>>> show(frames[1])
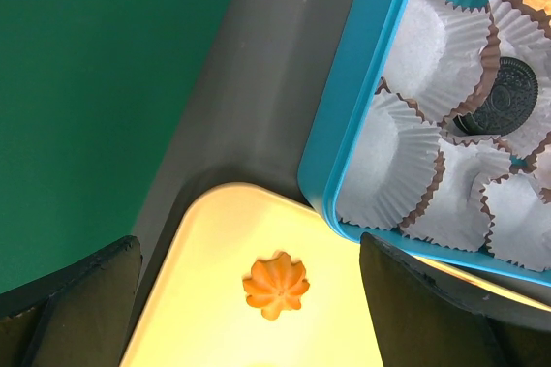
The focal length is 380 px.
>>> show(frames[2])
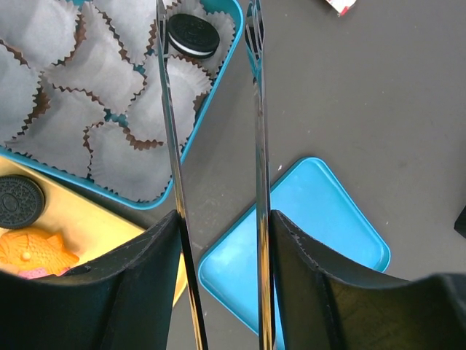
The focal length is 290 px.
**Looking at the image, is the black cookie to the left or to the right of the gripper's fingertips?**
left

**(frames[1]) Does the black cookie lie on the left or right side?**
right

